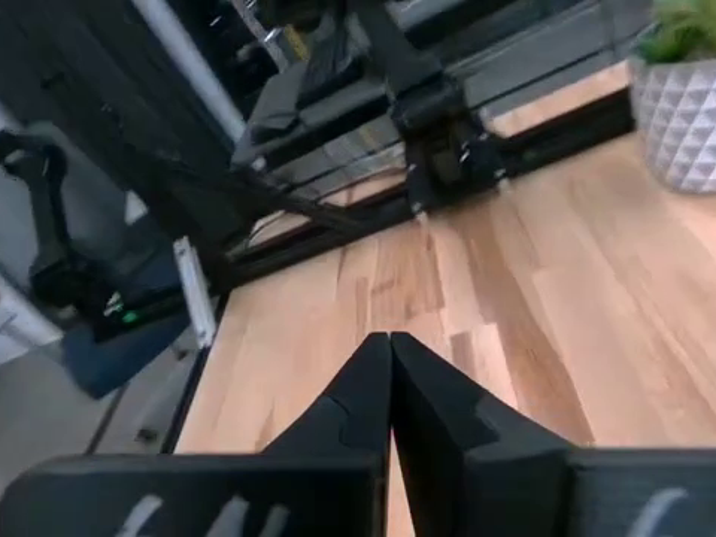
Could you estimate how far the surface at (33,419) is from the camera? Roughly 2.402 m.
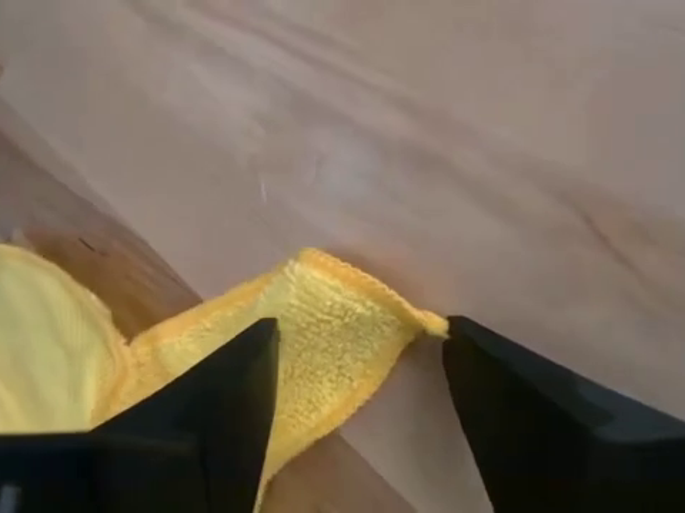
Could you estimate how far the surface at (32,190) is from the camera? Roughly 0.188 m.
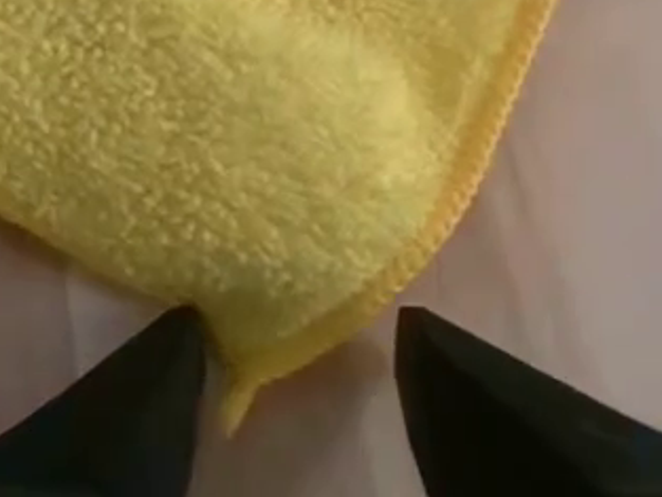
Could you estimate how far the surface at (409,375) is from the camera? Roughly 0.100 m.
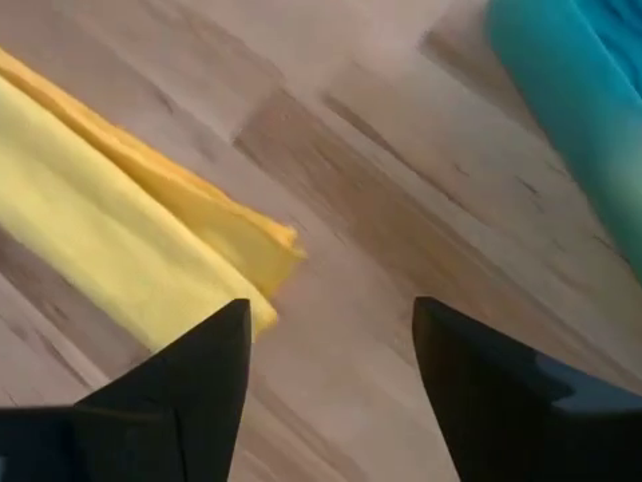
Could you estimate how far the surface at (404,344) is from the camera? Roughly 0.205 m.
